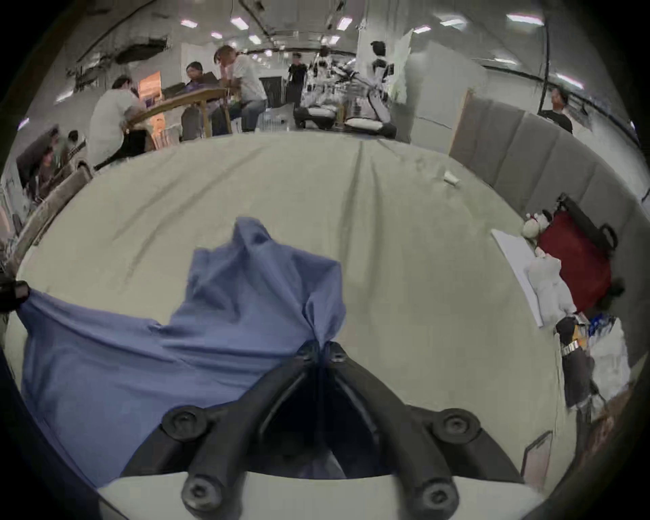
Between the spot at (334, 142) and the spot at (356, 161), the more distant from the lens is the spot at (334, 142).
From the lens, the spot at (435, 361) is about 0.138 metres away.
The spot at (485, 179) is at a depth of 0.515 metres.
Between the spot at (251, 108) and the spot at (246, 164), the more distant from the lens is the spot at (251, 108).
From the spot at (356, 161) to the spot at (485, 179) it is 0.540 metres.
